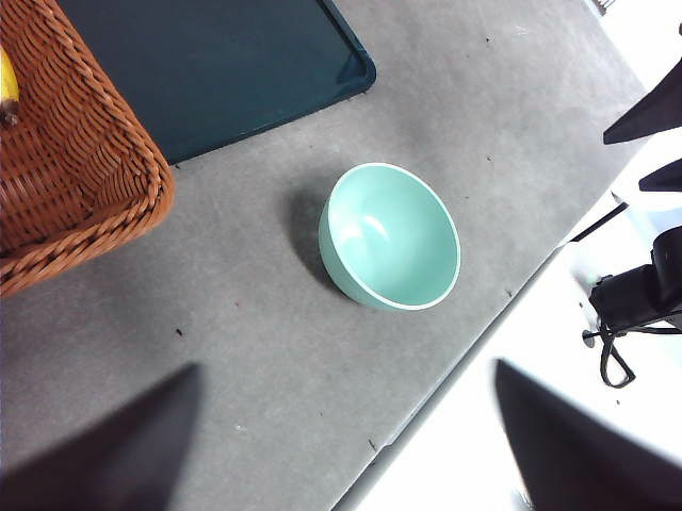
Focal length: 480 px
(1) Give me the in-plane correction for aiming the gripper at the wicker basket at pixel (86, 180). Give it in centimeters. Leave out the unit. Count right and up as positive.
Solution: [-16.2, 1.0]
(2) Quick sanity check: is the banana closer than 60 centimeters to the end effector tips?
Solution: yep
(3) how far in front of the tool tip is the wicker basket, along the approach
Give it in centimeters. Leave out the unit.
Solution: 19.1
